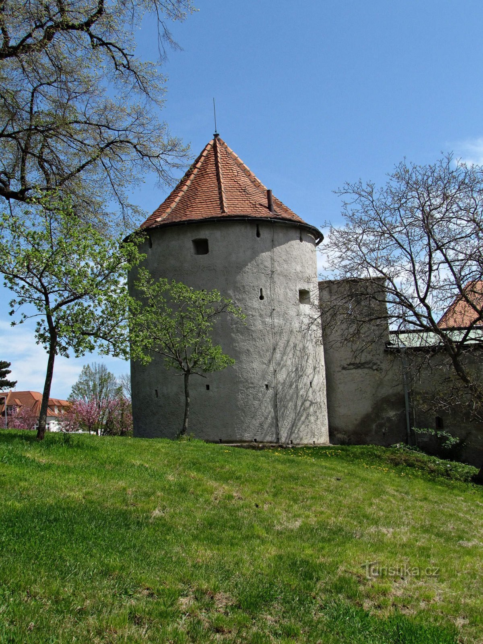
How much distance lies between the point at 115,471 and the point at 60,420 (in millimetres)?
39917

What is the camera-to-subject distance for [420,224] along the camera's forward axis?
544 inches

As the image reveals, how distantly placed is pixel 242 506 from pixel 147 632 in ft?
13.2

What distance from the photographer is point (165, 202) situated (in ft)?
60.0

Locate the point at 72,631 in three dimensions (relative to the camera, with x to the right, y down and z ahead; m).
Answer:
(-1.05, 1.92, 3.54)

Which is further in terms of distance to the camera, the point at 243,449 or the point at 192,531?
the point at 243,449

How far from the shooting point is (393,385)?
62.5 feet

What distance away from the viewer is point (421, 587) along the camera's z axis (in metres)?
5.51

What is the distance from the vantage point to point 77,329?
881 cm

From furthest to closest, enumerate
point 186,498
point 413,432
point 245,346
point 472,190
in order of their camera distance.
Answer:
point 413,432
point 245,346
point 472,190
point 186,498

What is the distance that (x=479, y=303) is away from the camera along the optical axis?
13.9 meters

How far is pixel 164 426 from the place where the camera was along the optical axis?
1608 centimetres

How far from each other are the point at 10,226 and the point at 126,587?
20.8 ft

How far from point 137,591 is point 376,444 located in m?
15.7

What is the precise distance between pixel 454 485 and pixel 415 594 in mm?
8179

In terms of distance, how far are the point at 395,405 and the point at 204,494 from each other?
12447 mm

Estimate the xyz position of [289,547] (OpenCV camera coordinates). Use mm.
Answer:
(509, 2409, 6098)

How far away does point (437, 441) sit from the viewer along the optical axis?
1845 cm

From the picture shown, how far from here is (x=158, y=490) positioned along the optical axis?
759 cm

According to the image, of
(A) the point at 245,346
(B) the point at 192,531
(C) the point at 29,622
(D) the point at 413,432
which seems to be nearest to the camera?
(C) the point at 29,622

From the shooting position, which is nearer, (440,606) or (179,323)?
(440,606)

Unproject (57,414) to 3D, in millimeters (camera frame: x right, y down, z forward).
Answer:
(-23041, 11558, 71438)

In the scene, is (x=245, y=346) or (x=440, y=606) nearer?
(x=440, y=606)
